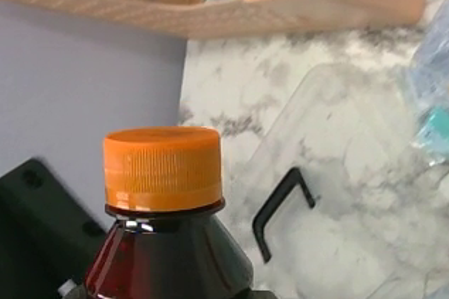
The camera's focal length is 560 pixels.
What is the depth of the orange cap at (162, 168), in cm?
13.3
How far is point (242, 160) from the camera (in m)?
0.525
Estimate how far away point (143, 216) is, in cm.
12.7
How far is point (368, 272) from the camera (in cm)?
37.8
